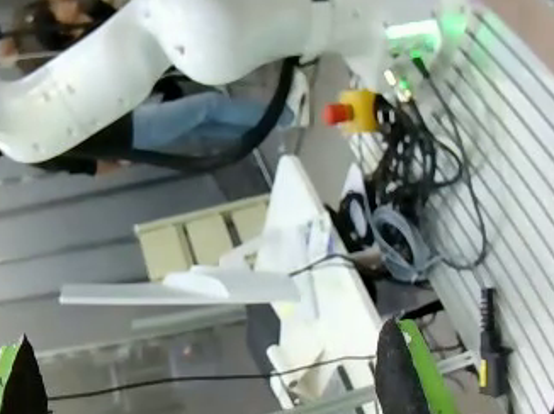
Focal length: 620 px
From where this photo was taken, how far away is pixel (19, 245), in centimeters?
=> Approx. 329.0 cm
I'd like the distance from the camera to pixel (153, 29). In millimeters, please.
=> Approx. 725 mm
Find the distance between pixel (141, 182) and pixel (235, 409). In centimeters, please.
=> Approx. 160.2 cm
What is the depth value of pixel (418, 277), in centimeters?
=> Approx. 99.0 cm
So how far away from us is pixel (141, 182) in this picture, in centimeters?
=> Approx. 384.4 cm
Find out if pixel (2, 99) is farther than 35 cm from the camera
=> Yes
